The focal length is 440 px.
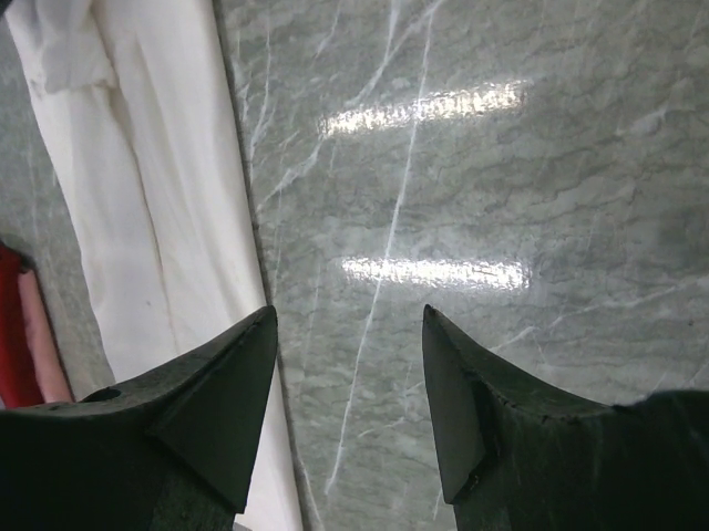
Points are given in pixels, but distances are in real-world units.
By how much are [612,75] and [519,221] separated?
67 mm

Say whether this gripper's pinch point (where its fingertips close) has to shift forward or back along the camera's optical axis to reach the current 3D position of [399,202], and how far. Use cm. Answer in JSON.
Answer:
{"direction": "forward", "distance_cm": 7.9}

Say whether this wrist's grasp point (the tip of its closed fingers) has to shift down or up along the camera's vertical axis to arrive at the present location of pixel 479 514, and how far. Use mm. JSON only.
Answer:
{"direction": "down", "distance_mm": 27}

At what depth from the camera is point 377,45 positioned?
21.0 cm

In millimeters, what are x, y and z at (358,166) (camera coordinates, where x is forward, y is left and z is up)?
(235, 3, 52)

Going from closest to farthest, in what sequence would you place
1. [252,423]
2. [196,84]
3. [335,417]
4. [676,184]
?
[252,423], [676,184], [196,84], [335,417]

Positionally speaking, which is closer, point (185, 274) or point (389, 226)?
point (389, 226)

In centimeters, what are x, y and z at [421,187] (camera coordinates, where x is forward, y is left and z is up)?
(21.9, -2.9, 3.8)

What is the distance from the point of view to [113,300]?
0.433 metres

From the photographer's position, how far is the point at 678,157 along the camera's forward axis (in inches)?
6.31

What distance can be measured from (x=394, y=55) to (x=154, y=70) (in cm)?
18.9

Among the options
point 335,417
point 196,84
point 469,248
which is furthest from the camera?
point 335,417

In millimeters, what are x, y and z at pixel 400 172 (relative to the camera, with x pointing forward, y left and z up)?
(223, -19, 47)

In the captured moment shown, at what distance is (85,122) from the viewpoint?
0.366 meters

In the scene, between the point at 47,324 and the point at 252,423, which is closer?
the point at 252,423

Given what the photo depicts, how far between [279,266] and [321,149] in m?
0.086

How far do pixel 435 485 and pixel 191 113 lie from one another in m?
0.292

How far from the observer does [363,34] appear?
0.694 ft

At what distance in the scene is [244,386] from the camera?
10.8 centimetres

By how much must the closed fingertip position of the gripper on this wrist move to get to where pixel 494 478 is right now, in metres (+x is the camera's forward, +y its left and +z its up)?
(-0.083, -0.026, -0.015)

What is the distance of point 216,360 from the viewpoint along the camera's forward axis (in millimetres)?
96

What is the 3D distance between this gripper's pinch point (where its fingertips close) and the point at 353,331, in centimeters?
12.5

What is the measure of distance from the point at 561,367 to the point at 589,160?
0.097 m

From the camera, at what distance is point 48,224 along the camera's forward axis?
0.463 metres

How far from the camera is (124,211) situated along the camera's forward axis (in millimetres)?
374

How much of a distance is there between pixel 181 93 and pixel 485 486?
0.305 meters

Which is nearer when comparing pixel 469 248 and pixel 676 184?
pixel 676 184
